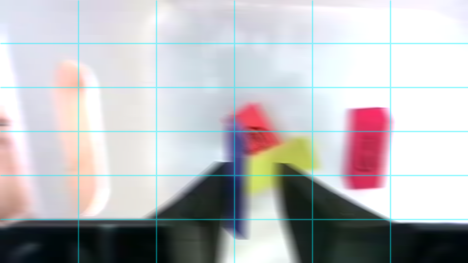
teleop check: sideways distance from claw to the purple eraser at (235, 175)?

1.0 cm to the left

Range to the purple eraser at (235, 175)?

about 9.6 cm

